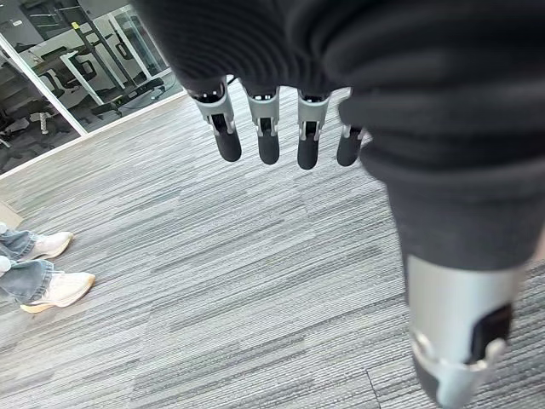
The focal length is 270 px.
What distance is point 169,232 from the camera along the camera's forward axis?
844 millimetres

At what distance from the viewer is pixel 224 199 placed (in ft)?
2.83

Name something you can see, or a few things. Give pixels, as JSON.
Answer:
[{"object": "glass partition", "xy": [77, 68]}]

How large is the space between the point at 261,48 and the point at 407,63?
41 mm

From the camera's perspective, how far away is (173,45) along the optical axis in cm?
7.3

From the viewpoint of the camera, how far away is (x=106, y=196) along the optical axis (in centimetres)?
118.6

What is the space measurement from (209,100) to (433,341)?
11.9 centimetres

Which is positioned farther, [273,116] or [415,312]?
[273,116]

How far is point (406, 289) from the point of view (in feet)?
0.24

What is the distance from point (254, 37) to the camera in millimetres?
69

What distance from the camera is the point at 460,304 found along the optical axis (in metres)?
0.06

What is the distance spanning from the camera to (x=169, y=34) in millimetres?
70

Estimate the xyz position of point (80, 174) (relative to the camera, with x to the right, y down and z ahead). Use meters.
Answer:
(-1.109, -0.260, 1.520)

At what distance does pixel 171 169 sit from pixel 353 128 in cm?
113.3

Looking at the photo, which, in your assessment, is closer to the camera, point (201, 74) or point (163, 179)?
point (201, 74)

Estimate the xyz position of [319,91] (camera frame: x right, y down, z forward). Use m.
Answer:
(0.015, -0.044, 0.091)

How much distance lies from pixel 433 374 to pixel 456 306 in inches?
0.93
